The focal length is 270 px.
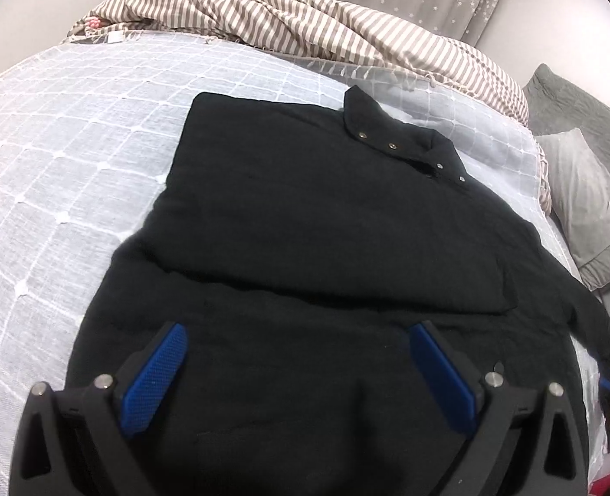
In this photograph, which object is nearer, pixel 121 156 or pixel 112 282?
pixel 112 282

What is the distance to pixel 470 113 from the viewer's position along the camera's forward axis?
1.778ft

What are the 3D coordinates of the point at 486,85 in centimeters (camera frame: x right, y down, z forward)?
(57.1, -51.1, 57.5)

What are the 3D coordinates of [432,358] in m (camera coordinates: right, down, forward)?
(0.052, 0.044, 0.093)

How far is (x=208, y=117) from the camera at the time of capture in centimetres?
23.5

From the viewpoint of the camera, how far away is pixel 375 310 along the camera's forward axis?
197 millimetres

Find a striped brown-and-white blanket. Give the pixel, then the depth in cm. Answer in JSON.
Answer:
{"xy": [308, 24], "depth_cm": 49.7}

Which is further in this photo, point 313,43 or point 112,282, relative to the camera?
point 313,43

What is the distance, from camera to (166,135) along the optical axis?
0.848ft

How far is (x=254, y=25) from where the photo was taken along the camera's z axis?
495 mm

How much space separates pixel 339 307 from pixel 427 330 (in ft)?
0.285

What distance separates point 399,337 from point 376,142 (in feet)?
0.918

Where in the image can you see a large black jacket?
(317, 219)

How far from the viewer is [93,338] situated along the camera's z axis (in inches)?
4.17

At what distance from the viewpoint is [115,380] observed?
0.064 m

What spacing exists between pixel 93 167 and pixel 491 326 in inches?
18.00

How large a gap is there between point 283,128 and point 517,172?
0.747m

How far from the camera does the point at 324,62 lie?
0.535 metres

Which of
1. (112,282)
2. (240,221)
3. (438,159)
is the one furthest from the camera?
(438,159)

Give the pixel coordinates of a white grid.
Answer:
(48, 172)
